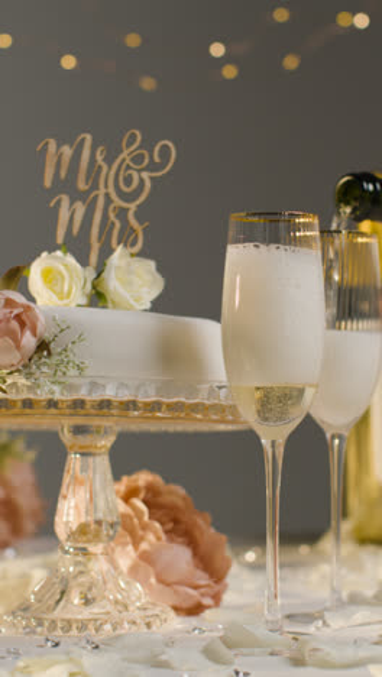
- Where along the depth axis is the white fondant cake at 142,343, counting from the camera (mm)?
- 849 millimeters.
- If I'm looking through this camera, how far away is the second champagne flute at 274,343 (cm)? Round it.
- Close to 79 centimeters.
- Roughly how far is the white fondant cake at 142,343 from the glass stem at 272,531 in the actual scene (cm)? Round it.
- Roughly 14 centimeters.
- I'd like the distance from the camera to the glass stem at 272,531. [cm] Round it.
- Close to 80 centimeters.
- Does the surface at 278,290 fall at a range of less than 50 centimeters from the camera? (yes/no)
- no
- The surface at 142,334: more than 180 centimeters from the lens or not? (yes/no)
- no
